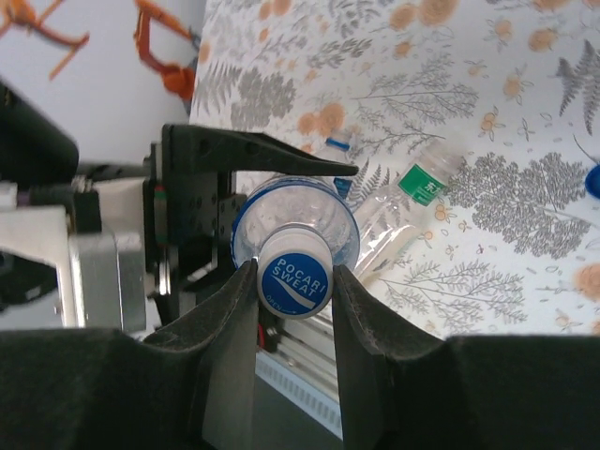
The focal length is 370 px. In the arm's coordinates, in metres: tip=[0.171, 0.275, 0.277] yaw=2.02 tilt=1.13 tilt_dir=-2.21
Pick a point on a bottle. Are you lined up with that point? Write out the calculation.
Bottle: pixel (390, 217)
Where the gripper would land if it went straight down: (297, 270)
Offset right in the picture ≈ -0.113 m, after correcting for the viewing angle (in raw pixels, the point is right of the landing spot)
Offset up in the picture ≈ 0.042 m
Picture right, in the arm's axes = (cos(yaw), sin(yaw)) = (cos(2.02), sin(2.02)) = (-0.434, 0.901)
Picture up, in the arm's axes = (-sin(yaw), cos(yaw)) = (-0.901, -0.434)
Move = offset right × picture right + offset up × picture up = -0.113 × (-0.434, 0.901) + 0.042 × (-0.901, -0.434) = (0.011, -0.120) m
Target = tip + move = (0.171, 0.275) + (0.011, -0.120) = (0.182, 0.155) m
Distance to move = √(0.011² + (-0.120)²) = 0.121 m
Lined up (within 0.02 m)? 0.121 ≥ 0.02, so no
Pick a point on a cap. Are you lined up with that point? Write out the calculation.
Cap: pixel (294, 280)
Where the gripper would land if it went straight down: (297, 270)
Offset right in the picture ≈ 0.013 m
Offset up in the picture ≈ -0.002 m
Picture right, in the arm's axes = (cos(yaw), sin(yaw)) = (cos(2.02), sin(2.02)) = (-0.434, 0.901)
Picture up, in the arm's axes = (-sin(yaw), cos(yaw)) = (-0.901, -0.434)
Move = offset right × picture right + offset up × picture up = 0.013 × (-0.434, 0.901) + (-0.002) × (-0.901, -0.434) = (-0.004, 0.013) m
Target = tip + move = (0.171, 0.275) + (-0.004, 0.013) = (0.167, 0.288) m
Distance to move = √((-0.004)² + 0.013²) = 0.014 m
Lined up (within 0.02 m)? 0.014 < 0.02, so yes
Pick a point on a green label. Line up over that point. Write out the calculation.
Green label: pixel (417, 183)
Where the gripper would land if it went straight down: (297, 270)
Offset right in the picture ≈ -0.058 m, after correcting for the viewing angle (in raw pixels, the point is right of the landing spot)
Offset up in the picture ≈ 0.070 m
Picture right, in the arm's axes = (cos(yaw), sin(yaw)) = (cos(2.02), sin(2.02)) = (-0.434, 0.901)
Picture up, in the arm's axes = (-sin(yaw), cos(yaw)) = (-0.901, -0.434)
Move = offset right × picture right + offset up × picture up = -0.058 × (-0.434, 0.901) + 0.070 × (-0.901, -0.434) = (-0.038, -0.083) m
Target = tip + move = (0.171, 0.275) + (-0.038, -0.083) = (0.133, 0.192) m
Distance to move = √((-0.038)² + (-0.083)²) = 0.091 m
Lined up before moving (within 0.02 m)? 0.091 ≥ 0.02, so no
